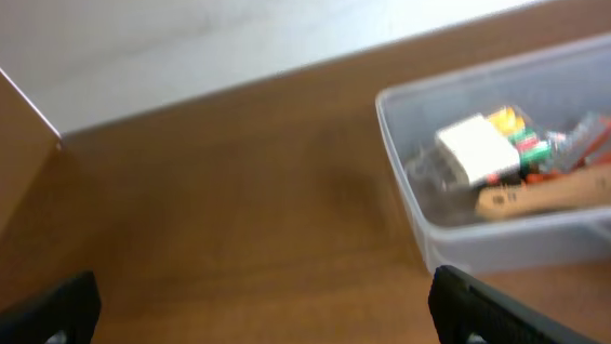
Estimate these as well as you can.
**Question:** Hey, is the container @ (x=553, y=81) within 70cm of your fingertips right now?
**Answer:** Yes

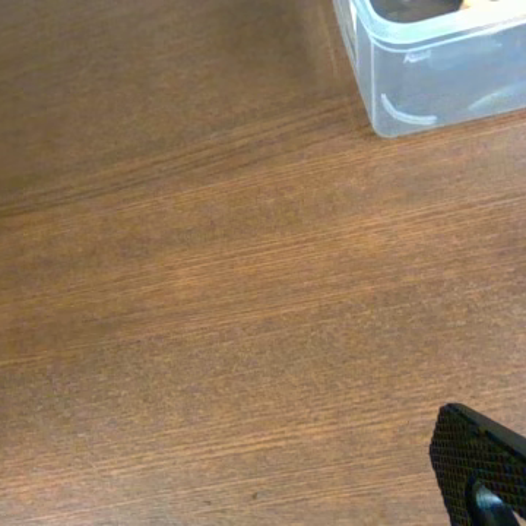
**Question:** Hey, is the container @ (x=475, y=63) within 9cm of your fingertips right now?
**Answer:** No

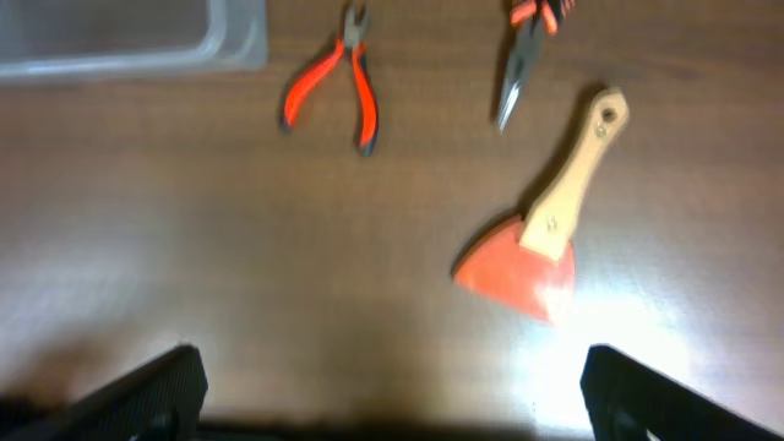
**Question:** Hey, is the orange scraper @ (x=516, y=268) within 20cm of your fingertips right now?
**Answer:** No

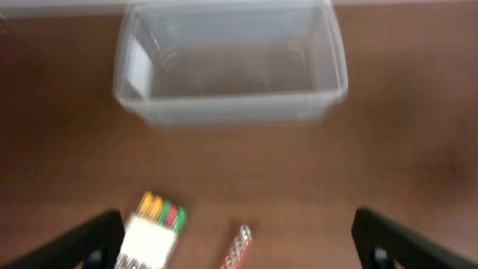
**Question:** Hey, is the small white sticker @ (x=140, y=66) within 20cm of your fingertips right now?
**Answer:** No

